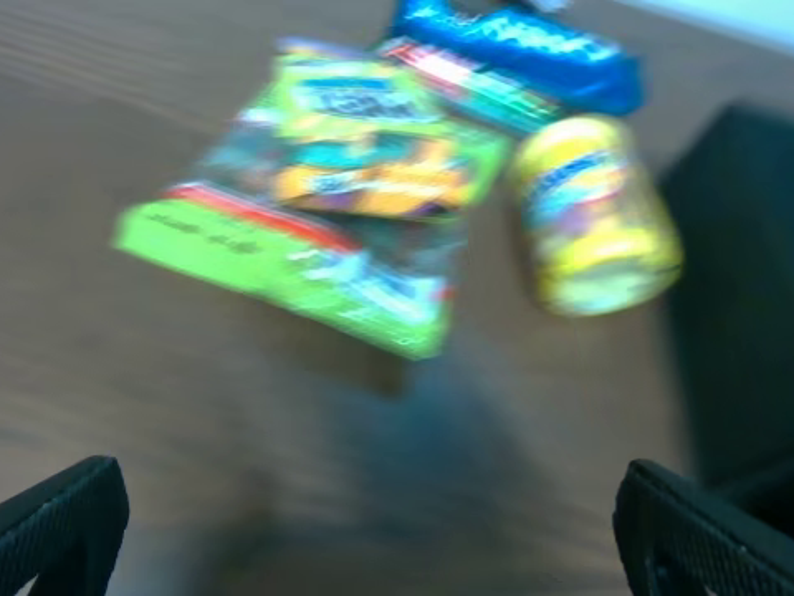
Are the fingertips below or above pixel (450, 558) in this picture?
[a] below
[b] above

[b]

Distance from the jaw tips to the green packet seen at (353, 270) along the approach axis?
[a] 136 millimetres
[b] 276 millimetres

[a]

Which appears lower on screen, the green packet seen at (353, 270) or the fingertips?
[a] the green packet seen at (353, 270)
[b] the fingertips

[b]

